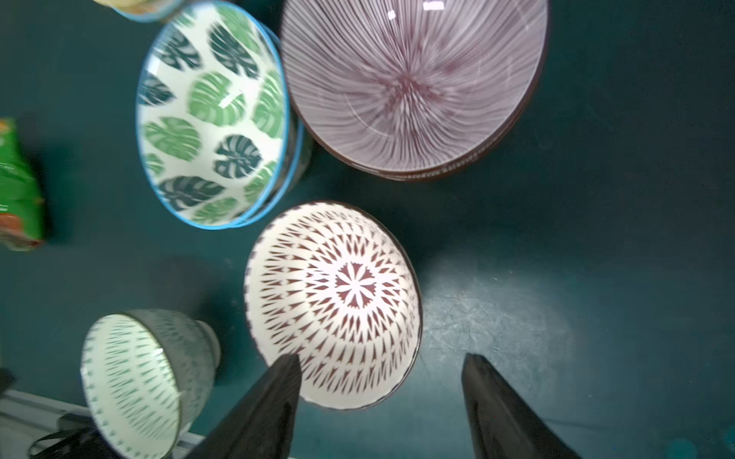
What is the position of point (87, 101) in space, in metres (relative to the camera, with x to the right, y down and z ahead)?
(-0.324, -0.131, 0.293)

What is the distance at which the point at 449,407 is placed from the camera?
0.189 metres

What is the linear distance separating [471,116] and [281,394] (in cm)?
14.1

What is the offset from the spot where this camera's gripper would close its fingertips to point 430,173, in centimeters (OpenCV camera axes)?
(2.8, -7.4, 3.0)

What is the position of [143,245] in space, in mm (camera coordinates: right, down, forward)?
(-247, 20, 278)

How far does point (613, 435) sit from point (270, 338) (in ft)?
0.743

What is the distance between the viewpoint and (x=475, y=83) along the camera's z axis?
137 mm

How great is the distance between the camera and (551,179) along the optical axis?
16.2 cm

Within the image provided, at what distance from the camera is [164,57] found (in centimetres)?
17.7

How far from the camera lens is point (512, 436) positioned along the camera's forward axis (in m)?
0.062

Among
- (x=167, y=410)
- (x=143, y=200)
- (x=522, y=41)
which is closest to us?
(x=522, y=41)

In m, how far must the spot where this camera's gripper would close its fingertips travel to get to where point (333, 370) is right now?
0.093

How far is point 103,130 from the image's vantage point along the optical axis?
11.33 inches

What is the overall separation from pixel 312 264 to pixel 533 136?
17.0 cm

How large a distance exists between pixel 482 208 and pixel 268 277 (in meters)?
0.155

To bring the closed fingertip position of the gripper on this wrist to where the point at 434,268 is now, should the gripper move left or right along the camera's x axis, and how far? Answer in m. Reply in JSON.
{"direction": "right", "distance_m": 0.046}

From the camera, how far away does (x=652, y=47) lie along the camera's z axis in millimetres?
144

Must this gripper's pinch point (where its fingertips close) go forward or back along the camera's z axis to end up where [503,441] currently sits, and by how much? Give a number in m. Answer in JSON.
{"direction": "back", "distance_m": 0.028}

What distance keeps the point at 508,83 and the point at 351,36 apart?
3.55 inches

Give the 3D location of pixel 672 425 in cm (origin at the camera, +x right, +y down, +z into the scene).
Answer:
(17.7, 11.0, 15.0)

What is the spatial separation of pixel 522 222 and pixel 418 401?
0.144m

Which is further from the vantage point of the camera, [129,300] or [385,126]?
[129,300]

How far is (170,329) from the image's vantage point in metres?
0.198

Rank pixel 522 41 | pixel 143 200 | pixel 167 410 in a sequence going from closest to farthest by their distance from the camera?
pixel 522 41, pixel 167 410, pixel 143 200

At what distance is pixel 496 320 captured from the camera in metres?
0.177

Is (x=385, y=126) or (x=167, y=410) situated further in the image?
(x=167, y=410)

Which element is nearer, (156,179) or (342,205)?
(342,205)
